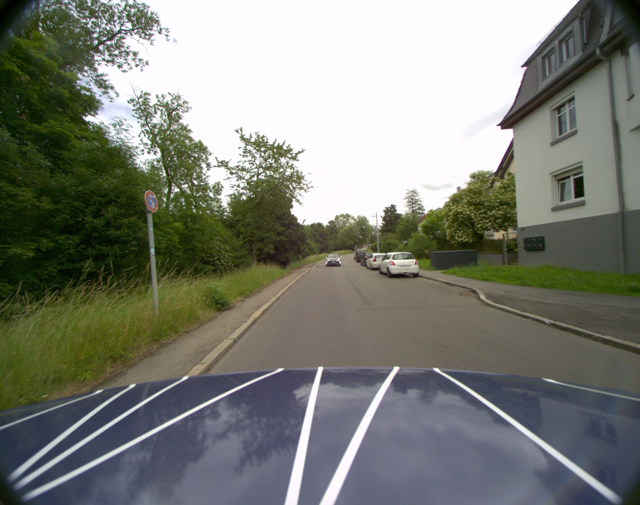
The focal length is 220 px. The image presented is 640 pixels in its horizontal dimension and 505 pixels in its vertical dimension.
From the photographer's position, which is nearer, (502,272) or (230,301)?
(230,301)

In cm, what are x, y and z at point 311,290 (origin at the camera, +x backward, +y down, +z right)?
(-1015, 159, -42)

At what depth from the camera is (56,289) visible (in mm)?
8449

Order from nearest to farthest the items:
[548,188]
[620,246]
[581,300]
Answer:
1. [581,300]
2. [620,246]
3. [548,188]

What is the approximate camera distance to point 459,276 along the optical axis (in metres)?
11.7

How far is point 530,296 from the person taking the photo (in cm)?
686

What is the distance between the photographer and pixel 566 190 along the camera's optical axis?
12756 millimetres

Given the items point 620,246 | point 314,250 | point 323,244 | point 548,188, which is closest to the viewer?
point 620,246

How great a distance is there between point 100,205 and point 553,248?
21.1 m

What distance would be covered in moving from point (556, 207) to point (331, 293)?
487 inches

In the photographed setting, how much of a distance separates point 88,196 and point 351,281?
11699mm

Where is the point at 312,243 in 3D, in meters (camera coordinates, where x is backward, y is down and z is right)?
(-52.99, -2.58, -2.04)

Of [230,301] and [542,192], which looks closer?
[230,301]

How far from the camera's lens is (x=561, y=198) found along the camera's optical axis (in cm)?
1281

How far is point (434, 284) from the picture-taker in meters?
10.5

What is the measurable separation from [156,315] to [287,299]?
4371 millimetres

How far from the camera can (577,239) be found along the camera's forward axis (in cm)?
1047

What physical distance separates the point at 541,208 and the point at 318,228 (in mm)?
58194

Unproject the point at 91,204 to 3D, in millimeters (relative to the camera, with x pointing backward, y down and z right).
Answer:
(-8758, -1975, -8961)

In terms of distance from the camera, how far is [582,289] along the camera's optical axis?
275 inches

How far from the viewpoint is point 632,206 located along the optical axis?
28.0 feet

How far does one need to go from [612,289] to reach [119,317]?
11895 millimetres

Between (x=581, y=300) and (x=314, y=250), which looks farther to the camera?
(x=314, y=250)
